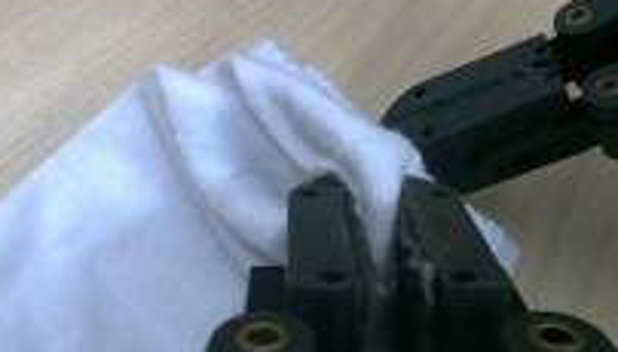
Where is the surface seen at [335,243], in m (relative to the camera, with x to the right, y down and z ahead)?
(0.003, 0.009, 0.087)

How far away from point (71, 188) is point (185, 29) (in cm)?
4.8

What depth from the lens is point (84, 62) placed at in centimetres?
14.2

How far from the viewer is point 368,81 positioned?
17.7 cm

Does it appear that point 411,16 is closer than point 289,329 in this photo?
No

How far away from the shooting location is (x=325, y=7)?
0.180 meters

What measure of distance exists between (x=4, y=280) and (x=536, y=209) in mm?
137

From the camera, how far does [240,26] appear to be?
0.539 ft

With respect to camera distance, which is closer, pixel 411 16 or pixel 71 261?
pixel 71 261

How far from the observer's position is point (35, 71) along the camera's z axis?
136mm

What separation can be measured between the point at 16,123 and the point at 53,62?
0.64 inches

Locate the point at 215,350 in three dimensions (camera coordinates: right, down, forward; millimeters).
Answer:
(-9, 18, 67)

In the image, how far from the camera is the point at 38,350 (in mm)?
116

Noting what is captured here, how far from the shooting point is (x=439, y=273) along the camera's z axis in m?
0.077

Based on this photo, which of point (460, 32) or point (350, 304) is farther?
point (460, 32)

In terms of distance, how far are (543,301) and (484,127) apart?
61 mm

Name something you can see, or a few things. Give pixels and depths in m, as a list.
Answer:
- sock (47, 322): 0.118 m

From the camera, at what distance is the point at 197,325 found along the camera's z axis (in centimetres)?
12.9
